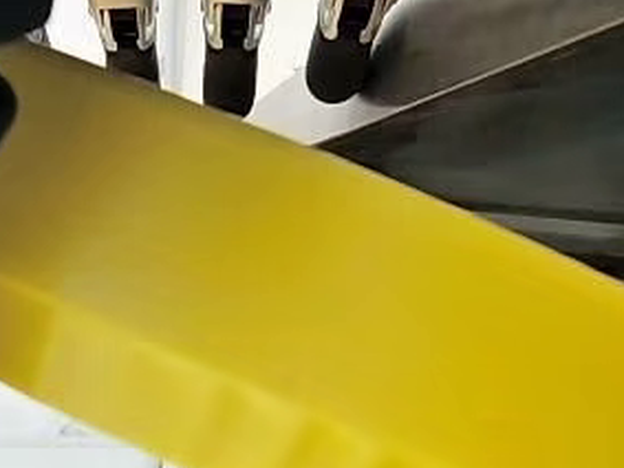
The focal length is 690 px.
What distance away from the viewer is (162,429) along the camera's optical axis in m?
0.103

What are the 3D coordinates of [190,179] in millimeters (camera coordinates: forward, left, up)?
(99, 17, 8)

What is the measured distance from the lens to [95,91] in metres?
0.100

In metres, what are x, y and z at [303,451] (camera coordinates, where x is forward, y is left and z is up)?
(0.100, 0.002, -0.030)

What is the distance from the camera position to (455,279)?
0.104 meters

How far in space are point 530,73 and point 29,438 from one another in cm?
43.7

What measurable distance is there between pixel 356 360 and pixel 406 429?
0.036ft

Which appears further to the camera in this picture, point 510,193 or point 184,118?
point 510,193

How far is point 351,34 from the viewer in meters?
0.149

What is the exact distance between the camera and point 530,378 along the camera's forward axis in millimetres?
104

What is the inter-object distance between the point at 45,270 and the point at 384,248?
48 mm

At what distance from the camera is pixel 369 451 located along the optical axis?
0.327 feet

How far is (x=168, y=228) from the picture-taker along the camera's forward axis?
0.096 meters

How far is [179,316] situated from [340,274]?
23 mm

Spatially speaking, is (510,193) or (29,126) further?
(510,193)

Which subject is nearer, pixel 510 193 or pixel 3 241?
pixel 3 241

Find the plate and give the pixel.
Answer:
(382,365)

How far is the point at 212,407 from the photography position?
100mm
